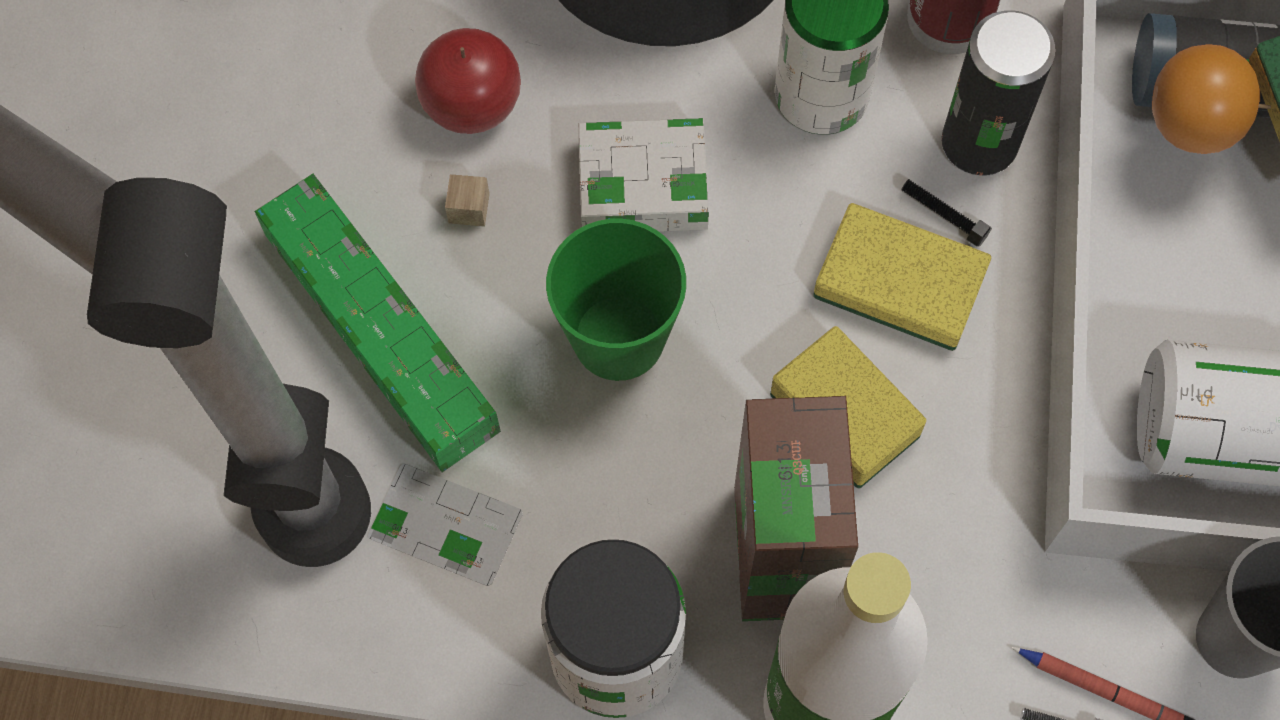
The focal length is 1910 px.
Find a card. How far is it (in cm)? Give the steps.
Pixel: (445, 524)
Endpoints: (384, 499), (506, 548)
Size in the image = sqrt((506 - 384)^2 + (548 - 499)^2) = 131 px
Actual size ≈ 8.5 cm
Distance = focal length * actual size / size in the image = 1910 * 8.5 / 131 = 123.9 cm
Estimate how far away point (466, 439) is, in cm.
120.5
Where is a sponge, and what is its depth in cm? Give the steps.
Pixel: (868, 400)
Endpoints: (799, 354), (895, 457)
Size in the image = sqrt((895 - 799)^2 + (457 - 354)^2) = 141 px
Actual size ≈ 9.0 cm
Distance = focal length * actual size / size in the image = 1910 * 9.0 / 141 = 121.9 cm
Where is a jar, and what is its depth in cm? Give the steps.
Pixel: (614, 628)
Endpoints: (543, 628), (684, 628)
Size in the image = 684 - 543 = 141 px
Actual size ≈ 7.8 cm
Distance = focal length * actual size / size in the image = 1910 * 7.8 / 141 = 105.7 cm
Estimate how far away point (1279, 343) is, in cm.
125.1
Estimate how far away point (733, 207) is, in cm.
129.2
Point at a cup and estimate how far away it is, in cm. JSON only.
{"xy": [1253, 611], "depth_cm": 118.6}
